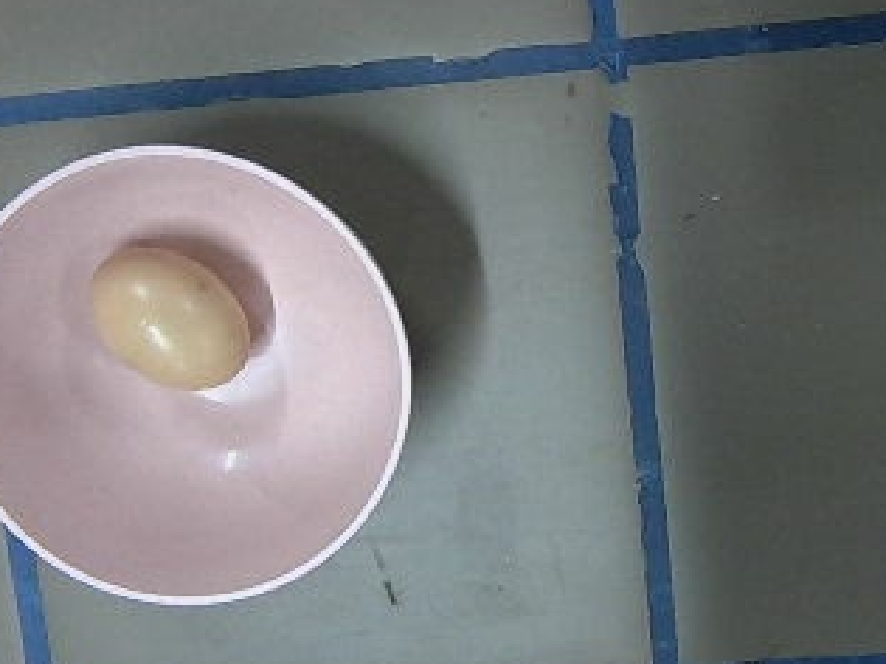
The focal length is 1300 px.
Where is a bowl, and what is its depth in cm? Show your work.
Pixel: (158, 490)
Opposite edges: (175, 147), (175, 603)
Apparent size = 603 - 147 = 456 px
Physical size ≈ 14.7 cm
Distance = focal length × physical size / apparent size = 1300 × 14.7 / 456 = 41.9 cm
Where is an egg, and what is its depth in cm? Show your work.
Pixel: (172, 322)
Opposite edges: (99, 271), (240, 364)
Apparent size = √((240 - 99)² + (364 - 271)²) = 169 px
Physical size ≈ 5.7 cm
Distance = focal length × physical size / apparent size = 1300 × 5.7 / 169 = 43.8 cm
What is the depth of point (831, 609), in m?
0.488
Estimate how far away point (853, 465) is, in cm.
47.9
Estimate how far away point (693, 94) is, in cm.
45.7
